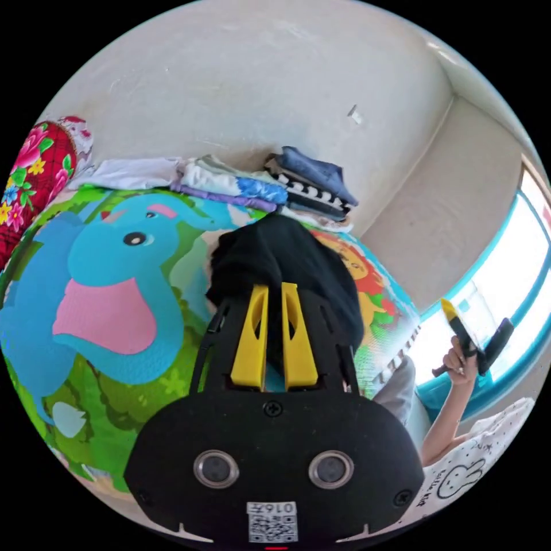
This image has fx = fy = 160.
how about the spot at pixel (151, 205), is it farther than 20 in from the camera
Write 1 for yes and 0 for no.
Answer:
0
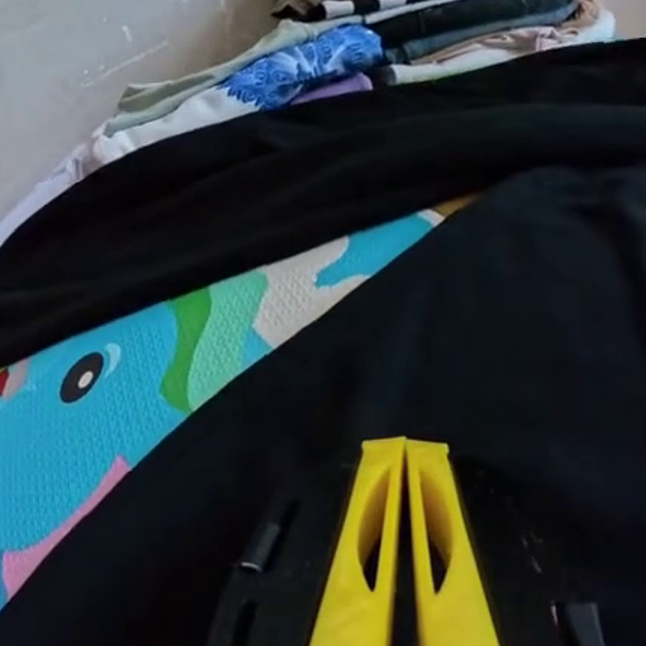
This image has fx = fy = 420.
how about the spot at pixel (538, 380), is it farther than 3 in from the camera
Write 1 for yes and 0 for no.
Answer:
1
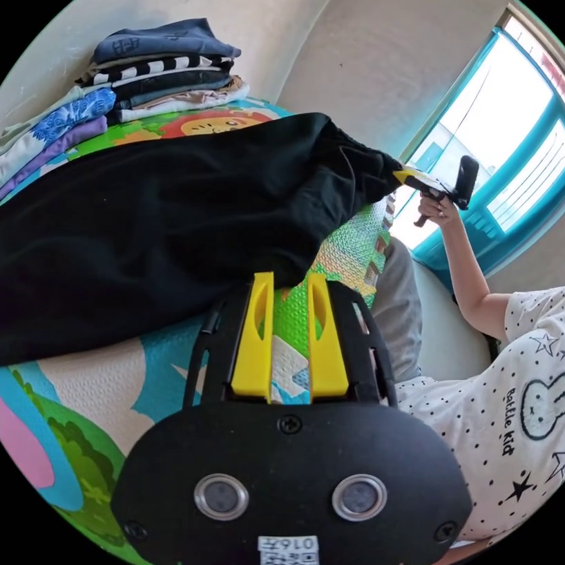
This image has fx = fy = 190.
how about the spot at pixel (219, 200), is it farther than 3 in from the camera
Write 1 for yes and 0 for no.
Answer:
1
